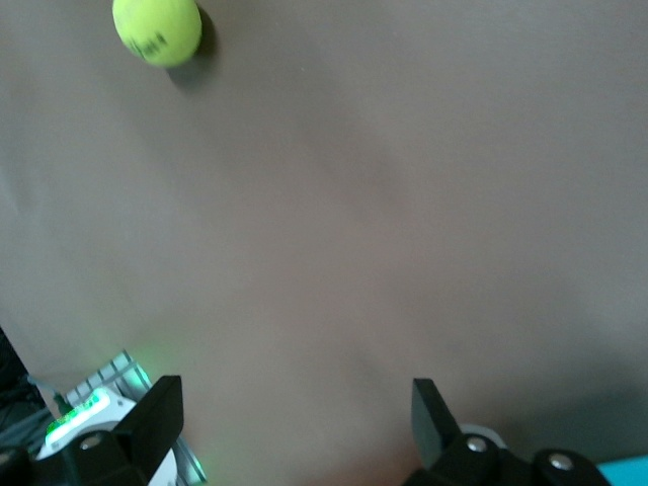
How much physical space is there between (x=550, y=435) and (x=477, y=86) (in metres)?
0.255

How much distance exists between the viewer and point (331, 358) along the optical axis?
352 mm

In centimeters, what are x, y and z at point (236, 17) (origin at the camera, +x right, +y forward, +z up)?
(-7.2, 31.1, 18.1)

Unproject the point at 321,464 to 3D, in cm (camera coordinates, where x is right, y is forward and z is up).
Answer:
(-0.5, 38.9, -21.9)

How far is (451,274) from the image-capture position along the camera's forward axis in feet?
0.946

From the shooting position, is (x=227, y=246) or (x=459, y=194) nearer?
(x=459, y=194)

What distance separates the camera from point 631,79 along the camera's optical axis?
0.219m

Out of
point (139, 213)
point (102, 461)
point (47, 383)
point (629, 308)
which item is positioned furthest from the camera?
point (47, 383)

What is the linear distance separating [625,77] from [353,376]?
0.936ft

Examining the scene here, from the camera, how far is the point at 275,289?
358 mm

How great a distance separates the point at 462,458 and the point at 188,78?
351 millimetres

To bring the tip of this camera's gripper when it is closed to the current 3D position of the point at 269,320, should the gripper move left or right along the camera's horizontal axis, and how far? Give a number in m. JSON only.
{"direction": "left", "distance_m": 0.043}

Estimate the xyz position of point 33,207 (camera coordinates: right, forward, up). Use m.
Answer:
(-0.365, 0.484, 0.047)

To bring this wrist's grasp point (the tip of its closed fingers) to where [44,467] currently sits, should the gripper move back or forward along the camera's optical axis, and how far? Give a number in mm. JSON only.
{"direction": "back", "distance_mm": 60}

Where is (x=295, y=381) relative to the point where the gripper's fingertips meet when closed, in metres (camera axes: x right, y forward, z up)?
(-0.019, 0.212, -0.072)

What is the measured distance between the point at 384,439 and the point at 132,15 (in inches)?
15.46

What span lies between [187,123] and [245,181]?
7.9 centimetres

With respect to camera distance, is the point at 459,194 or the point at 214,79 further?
the point at 214,79

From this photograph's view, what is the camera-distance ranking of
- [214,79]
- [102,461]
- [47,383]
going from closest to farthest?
[102,461] < [214,79] < [47,383]

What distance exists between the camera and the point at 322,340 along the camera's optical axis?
0.351 metres

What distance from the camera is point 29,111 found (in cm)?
44.3

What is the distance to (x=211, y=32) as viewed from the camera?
0.321 meters

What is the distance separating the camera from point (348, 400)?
0.355 meters

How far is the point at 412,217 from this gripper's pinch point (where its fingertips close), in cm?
16.7

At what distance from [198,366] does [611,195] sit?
15.83 inches

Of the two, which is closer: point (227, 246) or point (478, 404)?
point (478, 404)

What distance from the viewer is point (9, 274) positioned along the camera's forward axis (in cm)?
55.2
